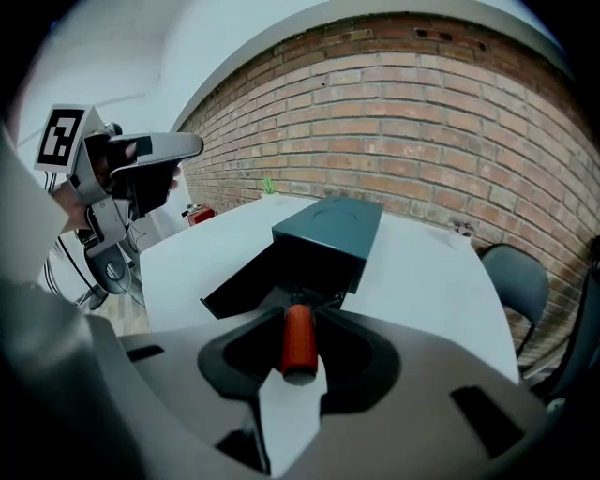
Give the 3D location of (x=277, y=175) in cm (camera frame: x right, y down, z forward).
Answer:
(-10.2, -29.1, 62.4)

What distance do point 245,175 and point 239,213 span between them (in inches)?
15.84

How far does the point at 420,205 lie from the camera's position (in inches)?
13.98

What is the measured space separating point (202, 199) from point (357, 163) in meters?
1.544

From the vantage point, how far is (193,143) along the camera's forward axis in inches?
4.69

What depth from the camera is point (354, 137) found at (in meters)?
0.379

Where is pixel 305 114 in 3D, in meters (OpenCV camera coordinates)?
(0.019, -0.453, 0.423)

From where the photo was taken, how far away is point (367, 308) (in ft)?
0.558

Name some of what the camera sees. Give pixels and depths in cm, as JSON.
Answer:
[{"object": "handle", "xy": [297, 338], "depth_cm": 8.3}]

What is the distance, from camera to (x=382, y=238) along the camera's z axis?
0.313m

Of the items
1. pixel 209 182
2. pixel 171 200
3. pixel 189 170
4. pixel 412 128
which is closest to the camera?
pixel 412 128

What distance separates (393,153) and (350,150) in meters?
0.136

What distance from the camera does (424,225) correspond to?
0.358 metres

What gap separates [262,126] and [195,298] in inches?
27.90

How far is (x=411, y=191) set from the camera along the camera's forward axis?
356mm

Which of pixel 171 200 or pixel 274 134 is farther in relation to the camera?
pixel 171 200

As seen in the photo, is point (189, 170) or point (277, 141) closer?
point (277, 141)

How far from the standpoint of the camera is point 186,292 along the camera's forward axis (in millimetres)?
193
